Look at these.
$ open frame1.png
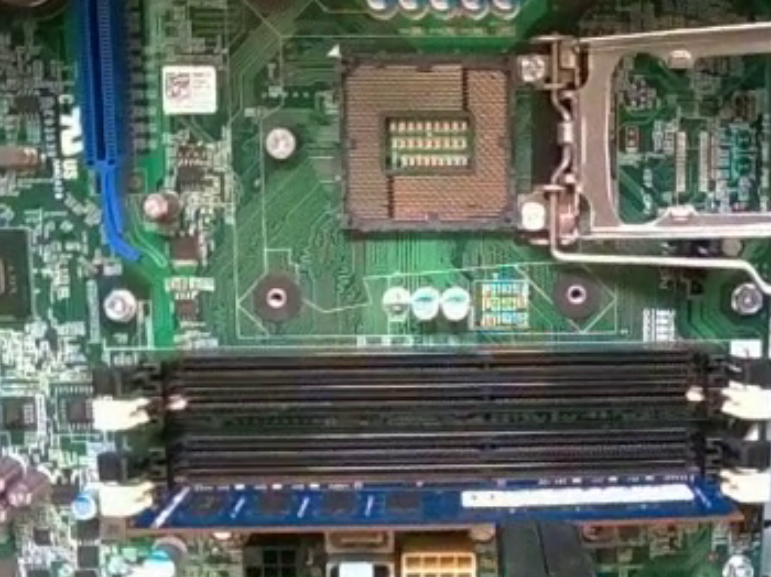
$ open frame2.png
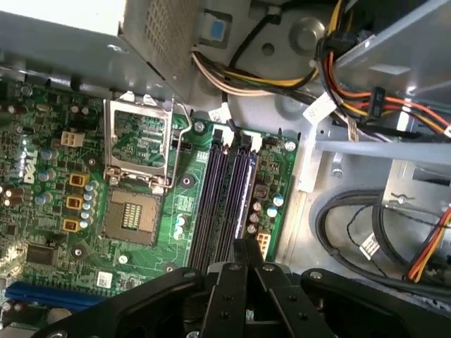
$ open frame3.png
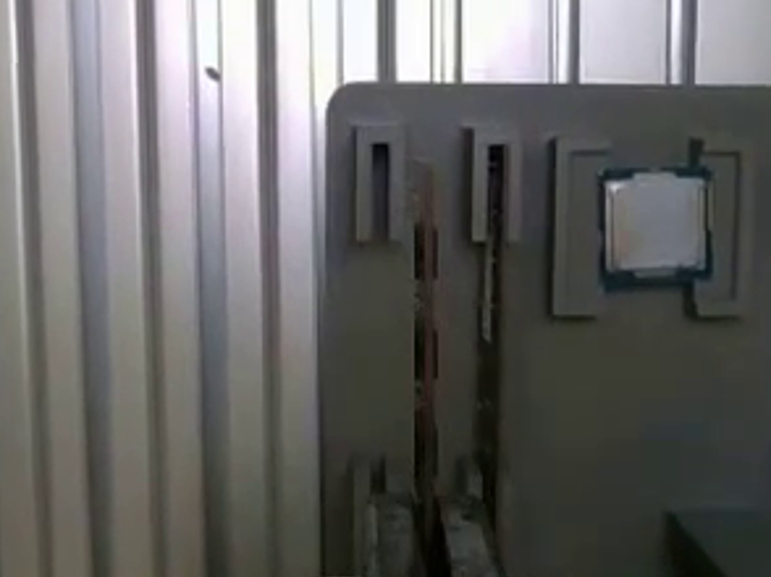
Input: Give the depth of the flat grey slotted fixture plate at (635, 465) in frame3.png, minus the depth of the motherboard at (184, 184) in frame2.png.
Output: 128 mm
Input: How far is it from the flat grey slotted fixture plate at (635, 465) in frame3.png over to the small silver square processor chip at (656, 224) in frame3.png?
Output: 83 mm
